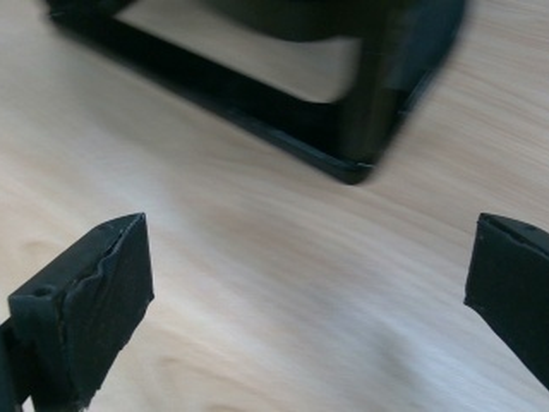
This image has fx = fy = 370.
pixel 150,194 observed depth: 20cm
more remote of pixel 355,260 and pixel 69,364: pixel 355,260
real distance pixel 355,260 to pixel 441,145: 8cm
greater camera distance (pixel 470,62, pixel 318,280): pixel 470,62
line length pixel 69,364 to pixel 318,280: 12cm
pixel 86,342 depth value: 7cm
